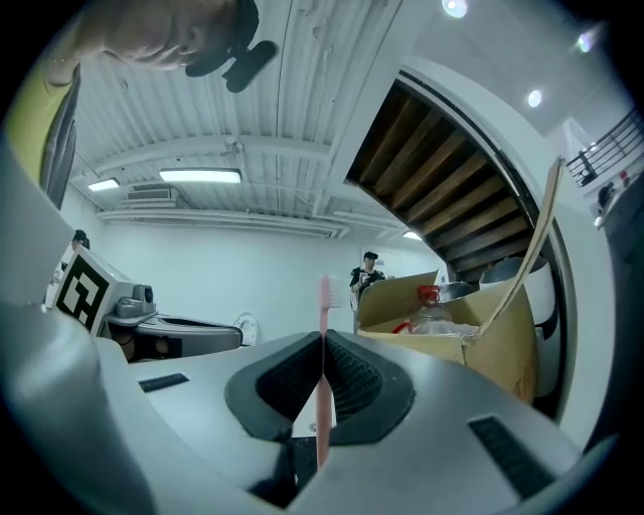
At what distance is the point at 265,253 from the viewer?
8.606 ft

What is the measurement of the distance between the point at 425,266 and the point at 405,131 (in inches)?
128.98

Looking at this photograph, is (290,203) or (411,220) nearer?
(411,220)

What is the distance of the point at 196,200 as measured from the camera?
2293mm

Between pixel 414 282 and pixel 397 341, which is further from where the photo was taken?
pixel 414 282

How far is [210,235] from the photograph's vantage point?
2461 mm

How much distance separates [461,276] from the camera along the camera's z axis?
5.957 ft

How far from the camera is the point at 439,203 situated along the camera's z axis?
1403 mm

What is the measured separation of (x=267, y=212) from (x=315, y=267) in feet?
4.567

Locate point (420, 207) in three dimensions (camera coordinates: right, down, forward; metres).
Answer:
(1.169, -0.584, 1.609)

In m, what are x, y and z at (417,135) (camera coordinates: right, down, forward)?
(0.878, -1.129, 1.062)

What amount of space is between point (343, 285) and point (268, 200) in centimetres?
204.2

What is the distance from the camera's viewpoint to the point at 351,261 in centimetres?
299.2

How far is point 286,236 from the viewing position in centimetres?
282.4

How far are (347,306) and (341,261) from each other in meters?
0.865

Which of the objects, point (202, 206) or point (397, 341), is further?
point (202, 206)

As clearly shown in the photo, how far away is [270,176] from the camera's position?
1.982 metres
